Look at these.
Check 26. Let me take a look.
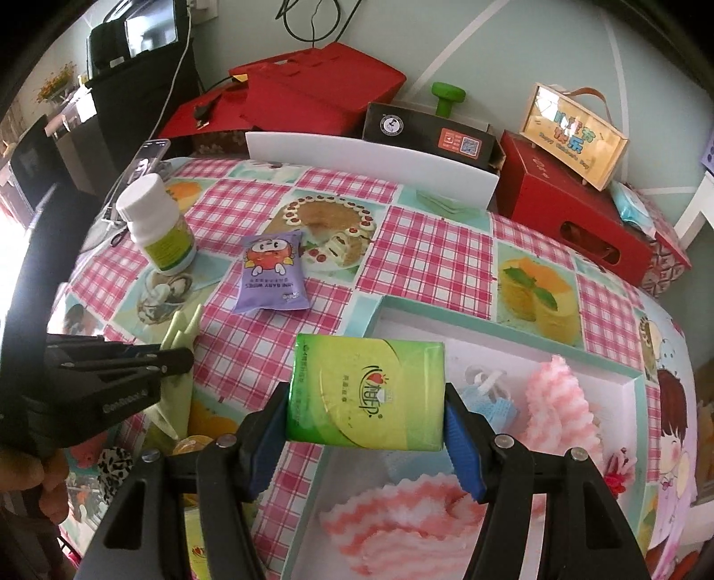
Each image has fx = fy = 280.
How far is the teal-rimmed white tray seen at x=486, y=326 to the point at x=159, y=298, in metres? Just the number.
0.301
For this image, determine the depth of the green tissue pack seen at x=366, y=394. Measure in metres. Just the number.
0.100
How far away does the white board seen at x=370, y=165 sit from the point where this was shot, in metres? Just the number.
0.348
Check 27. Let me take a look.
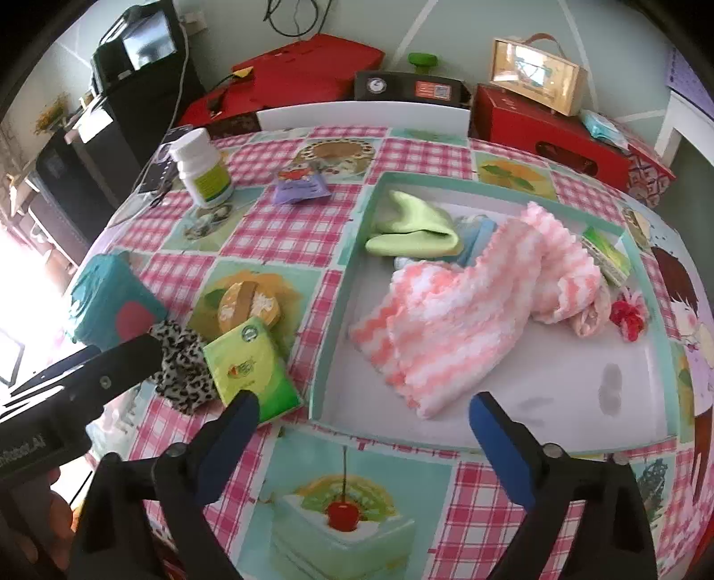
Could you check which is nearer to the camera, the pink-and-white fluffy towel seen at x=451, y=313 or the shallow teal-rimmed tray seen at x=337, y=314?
pink-and-white fluffy towel
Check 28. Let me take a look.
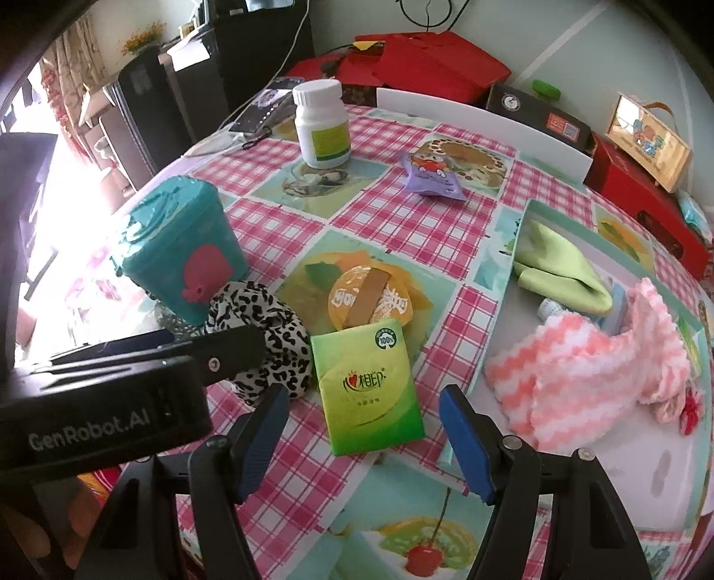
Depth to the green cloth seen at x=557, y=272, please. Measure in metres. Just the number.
0.157
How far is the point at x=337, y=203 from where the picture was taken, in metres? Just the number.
0.244
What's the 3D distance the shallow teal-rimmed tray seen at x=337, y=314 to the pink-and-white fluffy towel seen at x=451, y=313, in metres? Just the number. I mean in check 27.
0.071
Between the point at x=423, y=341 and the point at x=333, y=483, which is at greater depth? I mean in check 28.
point at x=423, y=341
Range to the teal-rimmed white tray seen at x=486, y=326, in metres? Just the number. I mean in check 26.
0.191
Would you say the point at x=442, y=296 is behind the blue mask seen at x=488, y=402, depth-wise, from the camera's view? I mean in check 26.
Yes
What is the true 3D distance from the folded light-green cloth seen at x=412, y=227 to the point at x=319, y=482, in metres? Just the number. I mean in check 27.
0.185
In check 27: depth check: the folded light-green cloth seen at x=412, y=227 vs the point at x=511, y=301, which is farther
folded light-green cloth seen at x=412, y=227
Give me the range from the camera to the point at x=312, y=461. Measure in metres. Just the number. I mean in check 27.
0.152
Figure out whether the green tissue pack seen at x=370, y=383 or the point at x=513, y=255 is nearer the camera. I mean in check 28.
green tissue pack seen at x=370, y=383
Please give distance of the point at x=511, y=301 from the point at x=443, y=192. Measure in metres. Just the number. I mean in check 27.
0.149
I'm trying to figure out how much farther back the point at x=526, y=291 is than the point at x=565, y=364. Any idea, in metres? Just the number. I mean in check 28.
0.057
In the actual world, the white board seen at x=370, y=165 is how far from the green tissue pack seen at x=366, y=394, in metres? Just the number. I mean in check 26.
0.347
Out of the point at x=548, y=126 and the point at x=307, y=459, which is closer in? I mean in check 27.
point at x=307, y=459
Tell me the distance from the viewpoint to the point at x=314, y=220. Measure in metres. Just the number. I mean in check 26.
0.277
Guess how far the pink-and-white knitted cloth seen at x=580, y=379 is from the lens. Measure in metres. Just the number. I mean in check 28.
0.115
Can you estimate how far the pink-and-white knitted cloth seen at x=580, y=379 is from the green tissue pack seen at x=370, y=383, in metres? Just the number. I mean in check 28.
0.120
